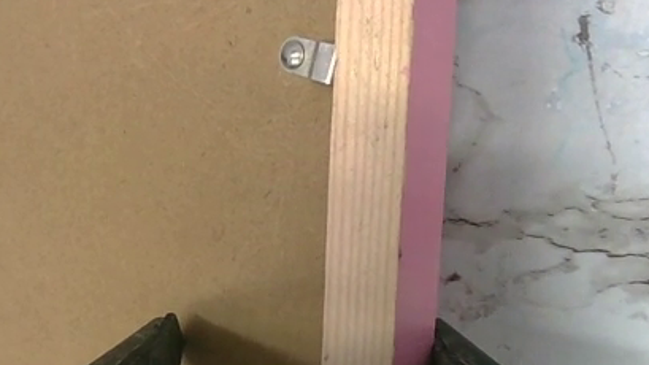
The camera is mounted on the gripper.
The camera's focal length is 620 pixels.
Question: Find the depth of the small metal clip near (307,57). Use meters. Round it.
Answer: around 0.14 m

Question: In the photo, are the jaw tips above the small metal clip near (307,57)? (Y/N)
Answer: N

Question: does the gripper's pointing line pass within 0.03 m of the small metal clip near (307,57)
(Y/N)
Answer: N

